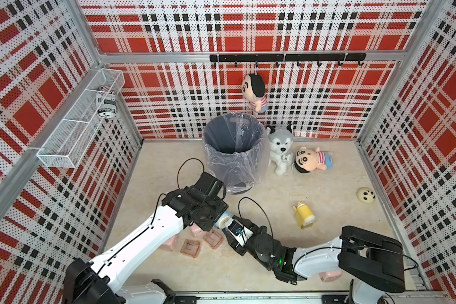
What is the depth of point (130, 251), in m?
0.446
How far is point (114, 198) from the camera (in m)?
1.057
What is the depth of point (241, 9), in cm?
80.0
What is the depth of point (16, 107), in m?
0.596
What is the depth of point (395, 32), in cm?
86.8
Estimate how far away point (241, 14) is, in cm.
81.2
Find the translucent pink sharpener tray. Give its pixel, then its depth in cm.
(191, 248), 87.9 cm
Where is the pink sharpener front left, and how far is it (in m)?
(169, 244), 0.824 m
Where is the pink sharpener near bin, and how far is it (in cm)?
(198, 232), 86.1 cm
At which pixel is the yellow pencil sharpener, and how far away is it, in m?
(305, 216), 0.885 m
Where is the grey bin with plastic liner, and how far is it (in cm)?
(236, 145), 99.0 cm
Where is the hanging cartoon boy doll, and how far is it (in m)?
(254, 87), 0.925 m
